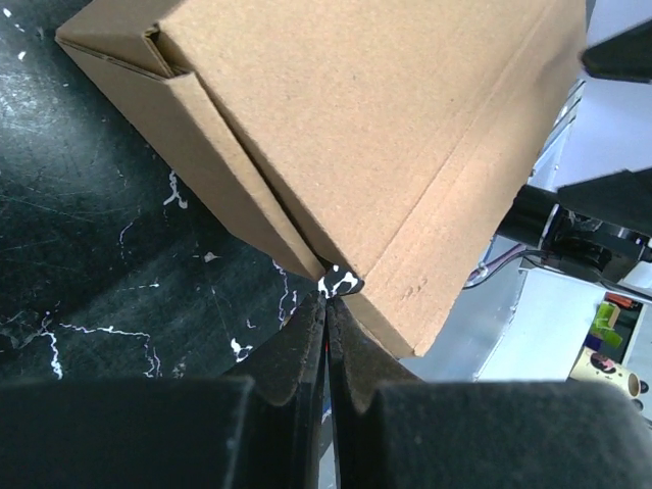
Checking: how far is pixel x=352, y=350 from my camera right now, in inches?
3.7

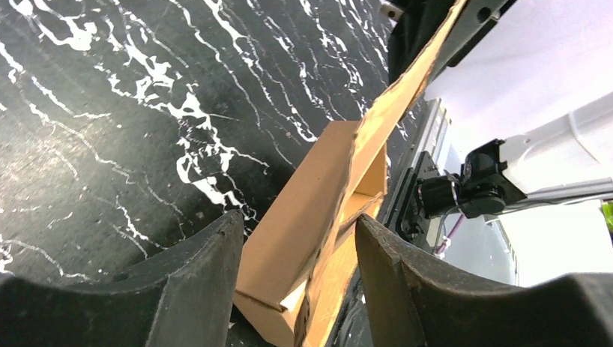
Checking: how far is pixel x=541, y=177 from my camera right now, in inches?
15.6

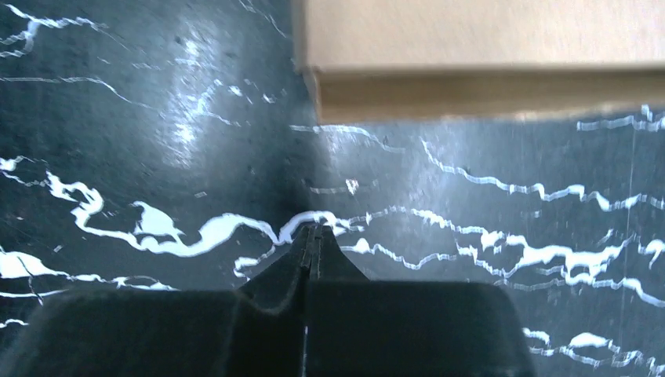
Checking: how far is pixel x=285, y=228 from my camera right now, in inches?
6.4

